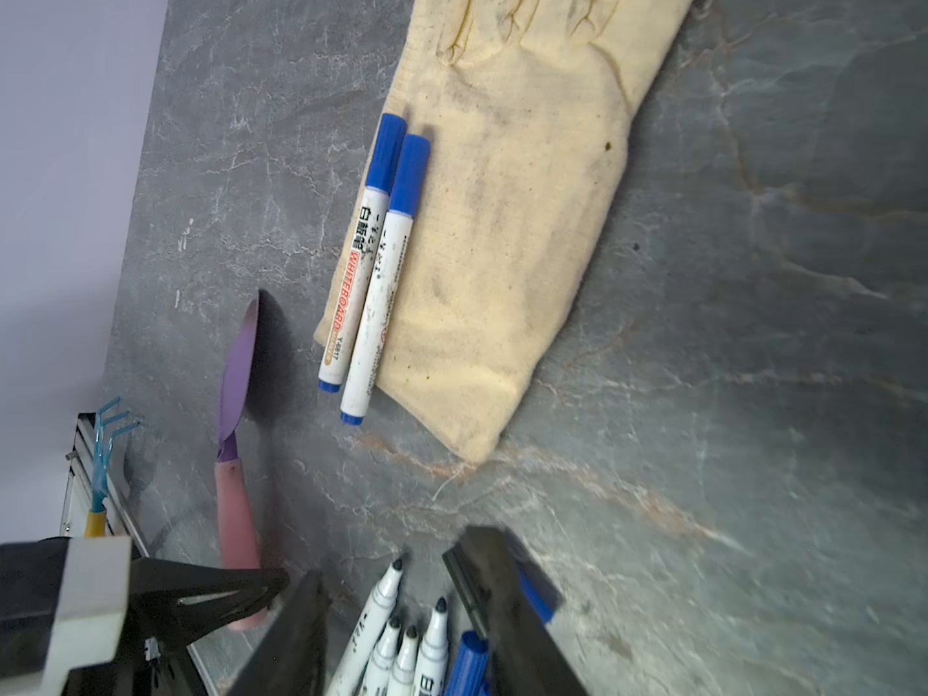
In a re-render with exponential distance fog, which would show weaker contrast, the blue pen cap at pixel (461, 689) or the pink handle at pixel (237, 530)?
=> the pink handle
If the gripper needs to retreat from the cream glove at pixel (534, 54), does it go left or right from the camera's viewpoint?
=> left
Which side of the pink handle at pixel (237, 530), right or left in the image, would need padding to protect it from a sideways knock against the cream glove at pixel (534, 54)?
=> right
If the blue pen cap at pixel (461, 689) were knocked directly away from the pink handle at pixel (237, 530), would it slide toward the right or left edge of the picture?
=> right
